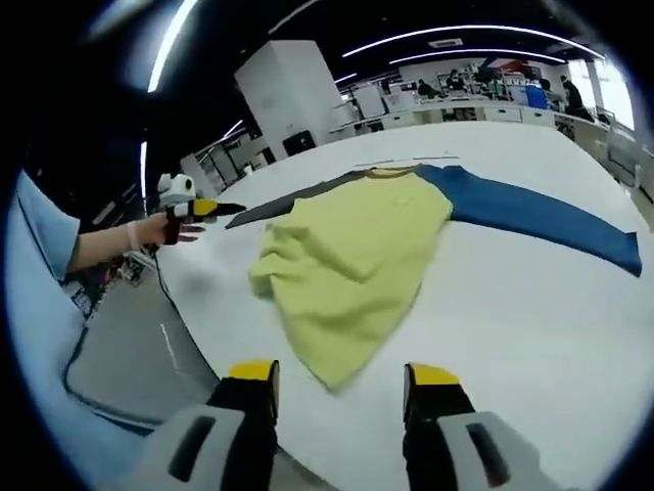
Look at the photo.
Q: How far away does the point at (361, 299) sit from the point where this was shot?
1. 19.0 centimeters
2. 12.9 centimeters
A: 1
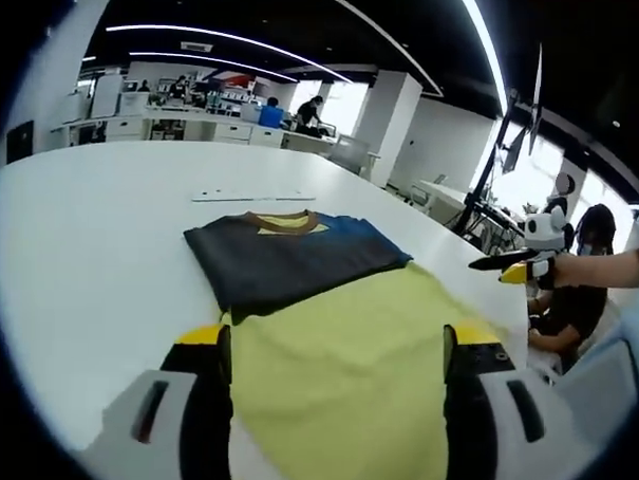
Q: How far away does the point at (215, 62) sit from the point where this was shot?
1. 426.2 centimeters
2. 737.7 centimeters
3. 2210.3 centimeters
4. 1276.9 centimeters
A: 1
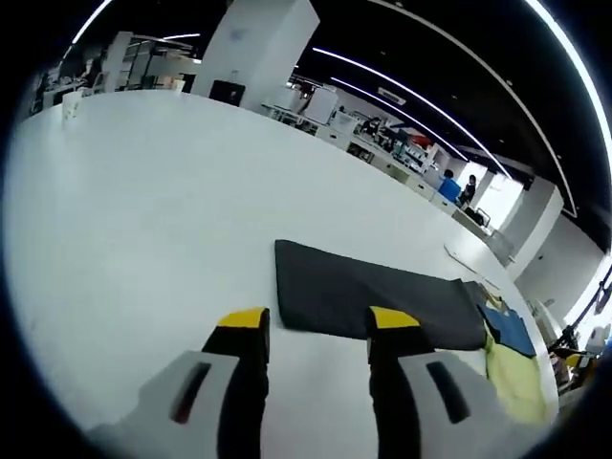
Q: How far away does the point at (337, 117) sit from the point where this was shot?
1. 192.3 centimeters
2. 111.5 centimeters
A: 1
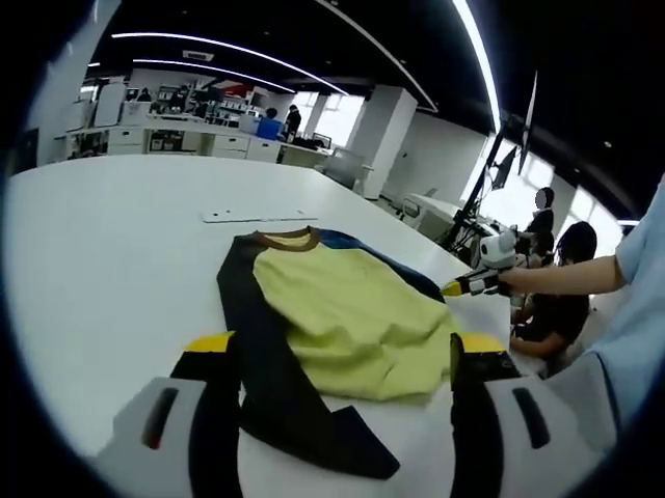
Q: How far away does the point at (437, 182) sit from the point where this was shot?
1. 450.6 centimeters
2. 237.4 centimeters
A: 1
